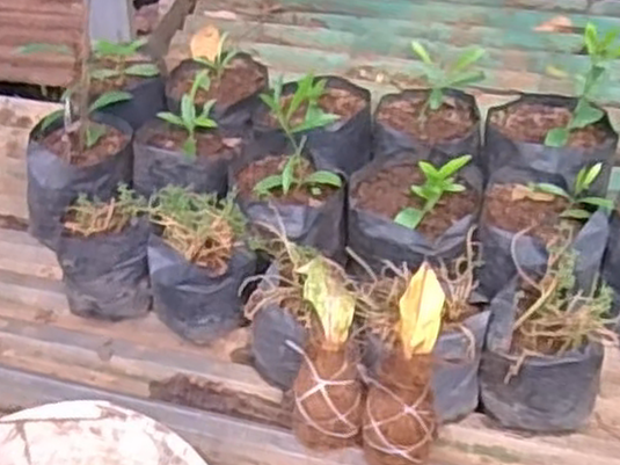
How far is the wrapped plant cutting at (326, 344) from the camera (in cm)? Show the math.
Opposite edges: (327, 260), (326, 450)
True size ≈ 20.1 cm
Apparent size = √((327 − 326)² + (450 − 260)²) = 190 px
Focal length ≈ 850 px
Depth = focal length × true size ÷ apparent size = 850 × 20.1 ÷ 190 = 89.9 cm
